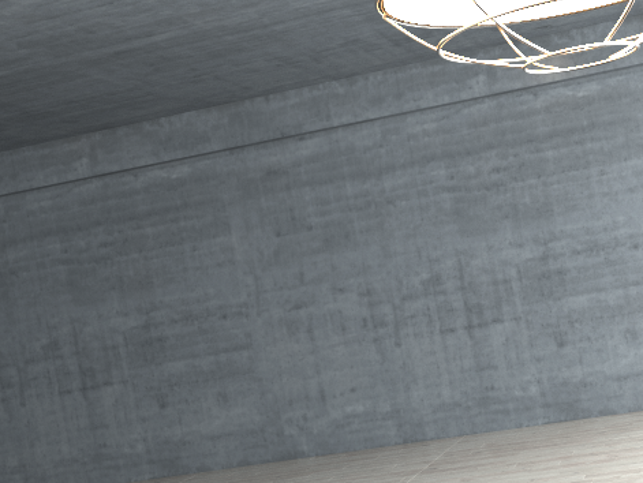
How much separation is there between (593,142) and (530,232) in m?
1.23

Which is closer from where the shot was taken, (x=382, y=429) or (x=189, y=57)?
(x=189, y=57)

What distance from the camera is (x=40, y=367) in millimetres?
15614

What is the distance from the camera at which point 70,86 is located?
12444 mm

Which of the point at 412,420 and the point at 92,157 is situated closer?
the point at 412,420

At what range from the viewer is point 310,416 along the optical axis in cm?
1453

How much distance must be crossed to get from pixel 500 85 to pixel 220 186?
142 inches

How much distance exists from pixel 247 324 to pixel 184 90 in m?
2.97

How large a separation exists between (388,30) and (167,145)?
3864mm

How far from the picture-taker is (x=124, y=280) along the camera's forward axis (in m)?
15.3

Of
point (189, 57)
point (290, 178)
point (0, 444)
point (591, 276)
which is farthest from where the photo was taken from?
point (0, 444)

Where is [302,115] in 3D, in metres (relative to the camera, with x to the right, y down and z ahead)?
(-0.21, -1.47, 14.39)

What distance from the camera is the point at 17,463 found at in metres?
15.7

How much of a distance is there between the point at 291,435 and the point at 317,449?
0.36 meters

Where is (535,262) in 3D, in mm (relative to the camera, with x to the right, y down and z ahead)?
(2450, 238, 13726)

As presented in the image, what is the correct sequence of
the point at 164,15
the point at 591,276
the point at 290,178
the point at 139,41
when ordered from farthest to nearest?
the point at 290,178, the point at 591,276, the point at 139,41, the point at 164,15

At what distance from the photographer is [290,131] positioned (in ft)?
47.4

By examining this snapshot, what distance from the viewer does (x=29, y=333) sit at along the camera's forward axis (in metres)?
15.7

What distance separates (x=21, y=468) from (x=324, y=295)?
465 cm

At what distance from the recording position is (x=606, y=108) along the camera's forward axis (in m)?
13.5

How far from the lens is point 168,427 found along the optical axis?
49.5ft

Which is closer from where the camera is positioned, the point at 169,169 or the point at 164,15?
the point at 164,15

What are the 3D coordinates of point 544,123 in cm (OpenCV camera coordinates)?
(253, -134, 1371)
